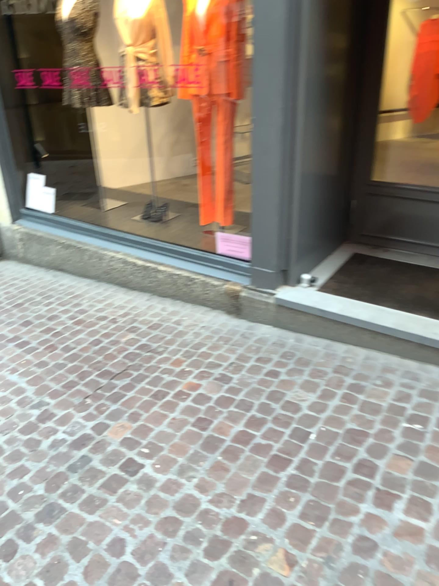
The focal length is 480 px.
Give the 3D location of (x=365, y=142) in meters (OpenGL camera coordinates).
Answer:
(1.03, 1.01, -3.38)

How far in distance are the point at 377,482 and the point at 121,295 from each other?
93.9 inches

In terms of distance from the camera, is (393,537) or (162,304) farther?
(162,304)

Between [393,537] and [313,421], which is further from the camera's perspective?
[313,421]

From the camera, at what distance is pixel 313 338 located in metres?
2.85

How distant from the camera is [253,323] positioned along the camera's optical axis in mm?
3086

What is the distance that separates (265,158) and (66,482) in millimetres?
1895

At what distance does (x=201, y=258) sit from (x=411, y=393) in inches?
64.2

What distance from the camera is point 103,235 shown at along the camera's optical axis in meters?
3.93

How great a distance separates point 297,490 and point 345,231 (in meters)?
2.25

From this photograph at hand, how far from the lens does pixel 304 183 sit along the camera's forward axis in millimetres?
2934

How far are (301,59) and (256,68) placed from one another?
0.27 meters

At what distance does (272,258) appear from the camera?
9.69 feet

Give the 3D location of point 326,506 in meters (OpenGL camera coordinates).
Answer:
(0.41, -0.82, -1.82)

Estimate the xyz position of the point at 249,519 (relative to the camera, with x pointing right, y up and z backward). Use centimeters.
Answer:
(11, -86, -180)

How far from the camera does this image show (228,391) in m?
2.51

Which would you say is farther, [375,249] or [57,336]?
[375,249]

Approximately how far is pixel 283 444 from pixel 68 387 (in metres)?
1.25

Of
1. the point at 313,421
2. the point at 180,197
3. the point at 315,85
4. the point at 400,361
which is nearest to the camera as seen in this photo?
the point at 313,421

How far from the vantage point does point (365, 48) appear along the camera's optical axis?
3121 millimetres

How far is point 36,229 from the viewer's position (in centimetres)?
418

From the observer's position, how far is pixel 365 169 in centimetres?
346

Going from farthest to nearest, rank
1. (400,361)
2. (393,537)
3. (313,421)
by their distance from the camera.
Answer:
(400,361), (313,421), (393,537)
